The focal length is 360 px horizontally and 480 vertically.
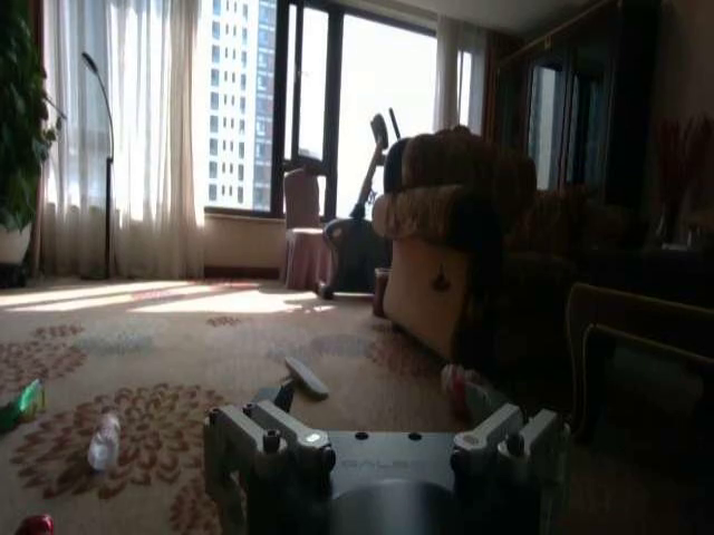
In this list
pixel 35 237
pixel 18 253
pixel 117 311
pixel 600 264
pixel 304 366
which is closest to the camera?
pixel 600 264

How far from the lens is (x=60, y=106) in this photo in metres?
3.11

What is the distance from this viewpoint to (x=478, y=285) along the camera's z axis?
1630 millimetres

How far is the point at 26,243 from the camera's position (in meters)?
2.66

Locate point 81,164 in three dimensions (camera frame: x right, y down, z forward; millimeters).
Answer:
(-2523, -723, 3226)

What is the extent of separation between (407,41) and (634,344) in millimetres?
3925

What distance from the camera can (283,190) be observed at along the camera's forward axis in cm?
380.4

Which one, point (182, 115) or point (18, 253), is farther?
point (182, 115)

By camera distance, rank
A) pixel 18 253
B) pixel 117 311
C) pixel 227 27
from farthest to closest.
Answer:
pixel 227 27
pixel 18 253
pixel 117 311

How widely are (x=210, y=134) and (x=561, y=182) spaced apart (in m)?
3.43

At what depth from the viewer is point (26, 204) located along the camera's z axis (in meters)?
2.59

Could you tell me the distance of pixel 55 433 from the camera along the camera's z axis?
1041mm

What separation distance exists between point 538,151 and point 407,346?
2.80m

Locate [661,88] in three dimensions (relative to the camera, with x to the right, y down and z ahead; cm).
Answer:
(239.5, -110.6, 290.8)

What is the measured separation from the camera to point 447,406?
4.621 ft

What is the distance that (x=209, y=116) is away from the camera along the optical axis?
363.0 cm

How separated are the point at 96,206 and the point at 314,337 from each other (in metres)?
2.55

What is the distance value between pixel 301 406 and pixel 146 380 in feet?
2.06

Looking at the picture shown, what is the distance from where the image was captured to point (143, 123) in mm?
3334

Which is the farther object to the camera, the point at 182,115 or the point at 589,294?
the point at 182,115

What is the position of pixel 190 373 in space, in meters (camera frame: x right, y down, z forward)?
(-0.713, 0.316, 1.489)

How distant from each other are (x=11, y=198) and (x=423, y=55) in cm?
400.9

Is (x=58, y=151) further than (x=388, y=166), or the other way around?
(x=58, y=151)
